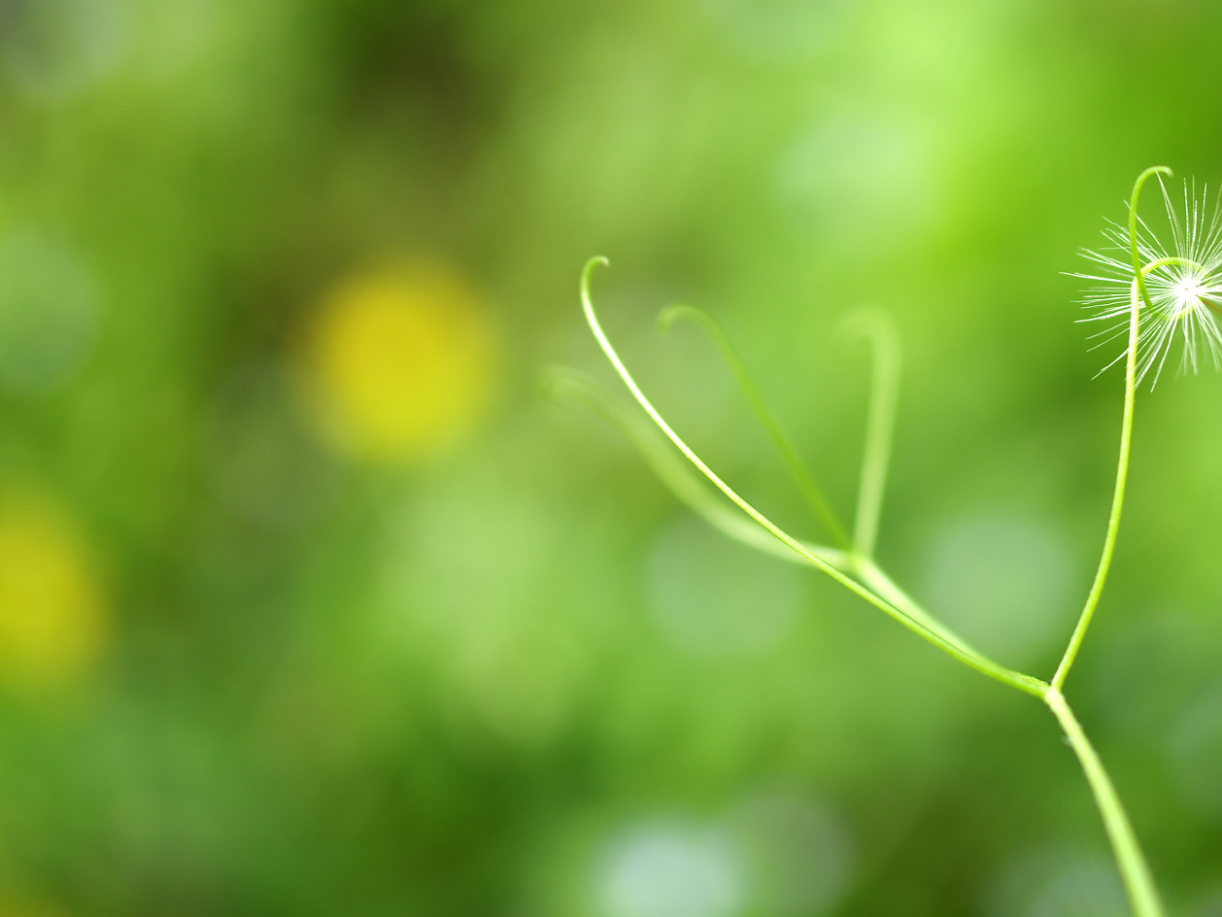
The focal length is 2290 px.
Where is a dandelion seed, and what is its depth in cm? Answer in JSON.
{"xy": [1178, 283], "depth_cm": 13.6}
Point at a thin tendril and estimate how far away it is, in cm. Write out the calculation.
Location: (1126, 446)
Edges: (1059, 689), (1158, 167)
Size in the image = √((1158 − 1059)² + (689 − 167)²) = 531 px
True size ≈ 2.8 cm
Distance from the camera = focal length × true size ÷ size in the image = 2290 × 2.8 ÷ 531 = 12.1 cm
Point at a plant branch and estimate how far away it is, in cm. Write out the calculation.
Location: (776, 529)
Edges: (581, 311), (1038, 696)
Size in the image = √((1038 − 581)² + (696 − 311)²) = 598 px
True size ≈ 3.0 cm
Distance from the camera = focal length × true size ÷ size in the image = 2290 × 3.0 ÷ 598 = 11.5 cm
